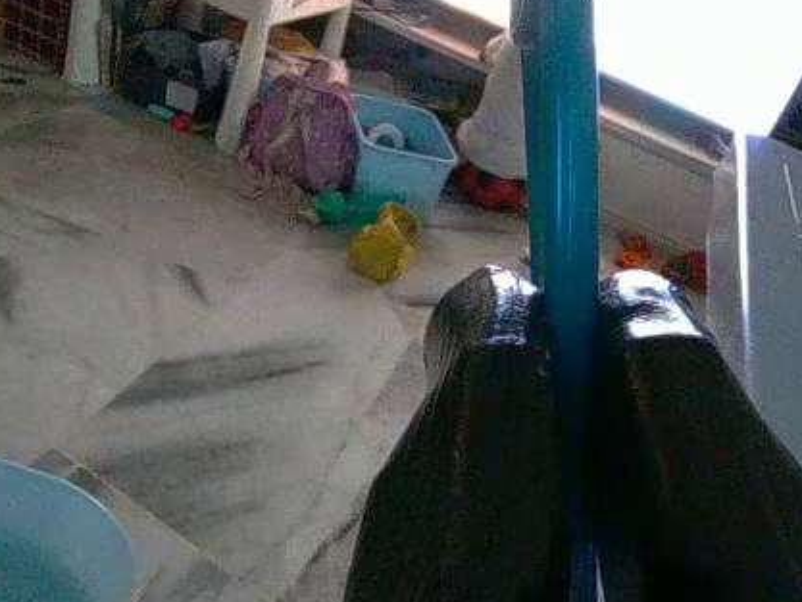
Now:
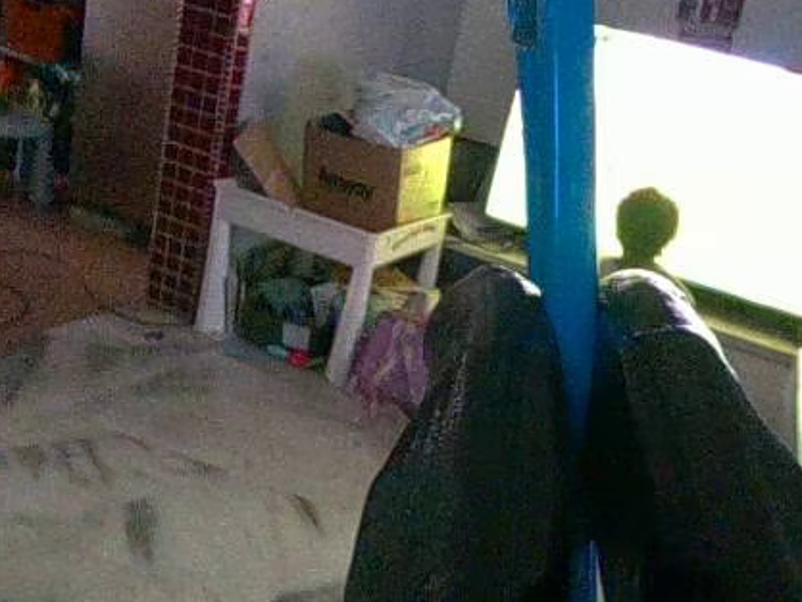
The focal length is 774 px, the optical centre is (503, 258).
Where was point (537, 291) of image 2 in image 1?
on the gripper
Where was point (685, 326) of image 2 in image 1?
on the gripper
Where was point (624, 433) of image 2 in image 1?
on the gripper
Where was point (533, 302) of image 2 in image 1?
on the gripper
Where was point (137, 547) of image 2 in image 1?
out of view
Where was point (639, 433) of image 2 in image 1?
on the gripper
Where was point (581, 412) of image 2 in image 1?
on the gripper
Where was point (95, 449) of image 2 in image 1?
out of view
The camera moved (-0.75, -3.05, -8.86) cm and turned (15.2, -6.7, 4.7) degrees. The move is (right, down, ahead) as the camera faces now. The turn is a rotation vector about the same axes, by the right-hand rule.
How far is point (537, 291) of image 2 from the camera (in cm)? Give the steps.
Match in image 1: it moves with the camera, so can't triangulate
Depth ≈ 8.3 cm
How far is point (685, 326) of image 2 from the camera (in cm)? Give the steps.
Match in image 1: it moves with the camera, so can't triangulate
Depth ≈ 8.0 cm
